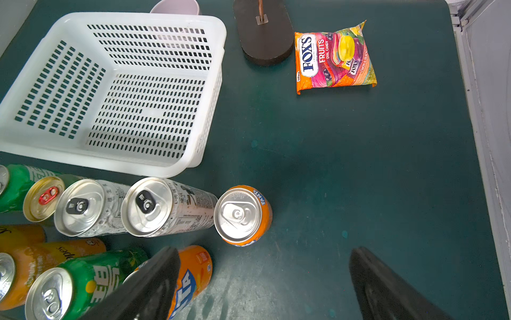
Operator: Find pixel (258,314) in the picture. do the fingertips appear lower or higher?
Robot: In the picture, the fingertips appear higher than pixel (258,314).
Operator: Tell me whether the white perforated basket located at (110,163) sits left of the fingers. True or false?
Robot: true
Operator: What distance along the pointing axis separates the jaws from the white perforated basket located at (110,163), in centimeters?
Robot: 15.4 centimeters along the approach axis.
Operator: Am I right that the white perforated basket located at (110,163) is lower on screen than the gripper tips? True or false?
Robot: False.
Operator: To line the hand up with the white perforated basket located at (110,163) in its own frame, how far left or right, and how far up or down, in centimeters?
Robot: It's 21.0 centimeters to the left and 3.1 centimeters down.
